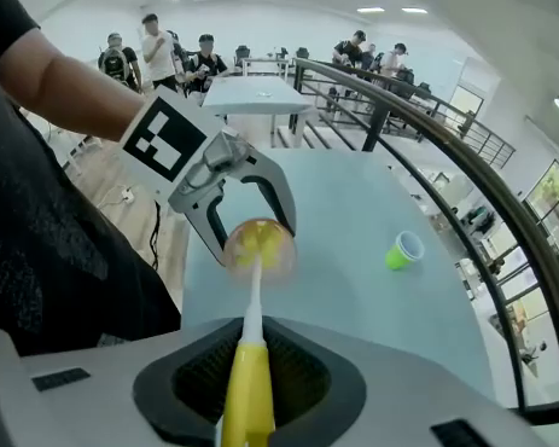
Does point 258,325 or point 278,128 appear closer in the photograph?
point 258,325

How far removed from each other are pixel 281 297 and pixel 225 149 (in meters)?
0.331

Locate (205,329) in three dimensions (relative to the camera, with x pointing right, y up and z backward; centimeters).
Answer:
(-3.9, -5.9, -8.6)

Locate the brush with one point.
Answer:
(245, 405)

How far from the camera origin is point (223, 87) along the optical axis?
1485 mm

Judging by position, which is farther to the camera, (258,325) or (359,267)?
(359,267)

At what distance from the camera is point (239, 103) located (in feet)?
3.857

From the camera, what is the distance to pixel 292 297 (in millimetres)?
385

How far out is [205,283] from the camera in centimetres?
37.4

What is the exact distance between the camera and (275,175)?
195 mm

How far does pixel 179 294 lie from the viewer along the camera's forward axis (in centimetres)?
104.1

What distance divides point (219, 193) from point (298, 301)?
30.2cm

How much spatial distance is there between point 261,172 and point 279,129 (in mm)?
2579

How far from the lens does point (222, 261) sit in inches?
8.21

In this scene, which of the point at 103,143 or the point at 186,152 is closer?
the point at 186,152

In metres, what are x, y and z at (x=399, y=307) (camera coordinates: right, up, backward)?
(0.302, -0.203, -0.395)

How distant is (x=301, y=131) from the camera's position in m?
1.438

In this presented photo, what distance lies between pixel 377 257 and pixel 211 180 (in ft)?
1.551
